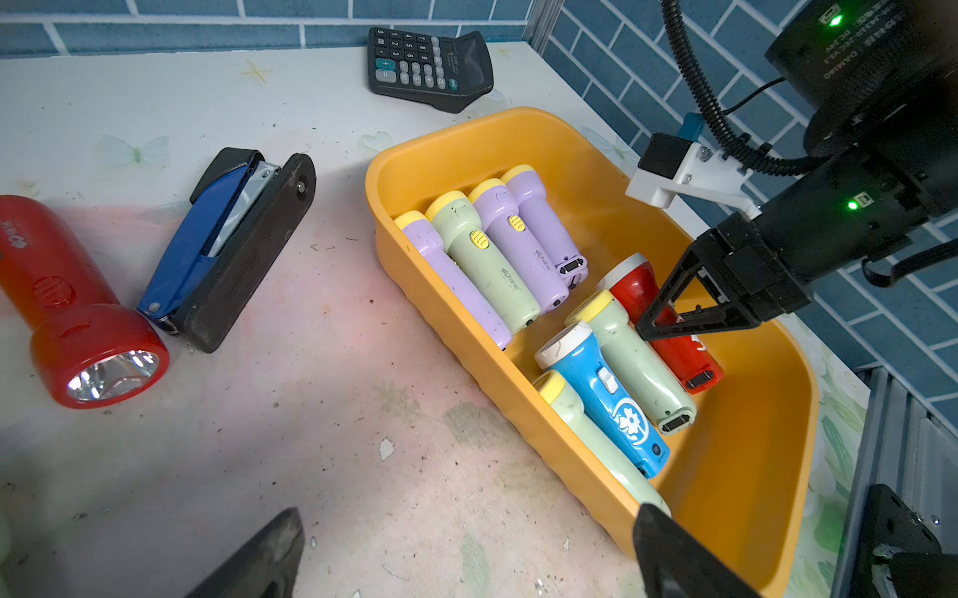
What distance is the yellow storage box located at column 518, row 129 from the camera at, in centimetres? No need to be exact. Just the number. 33
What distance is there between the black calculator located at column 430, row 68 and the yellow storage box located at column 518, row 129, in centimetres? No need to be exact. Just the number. 16
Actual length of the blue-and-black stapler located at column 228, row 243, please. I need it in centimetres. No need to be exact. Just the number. 14
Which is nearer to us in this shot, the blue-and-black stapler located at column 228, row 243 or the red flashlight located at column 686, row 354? blue-and-black stapler
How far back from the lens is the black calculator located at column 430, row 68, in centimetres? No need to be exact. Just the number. 40
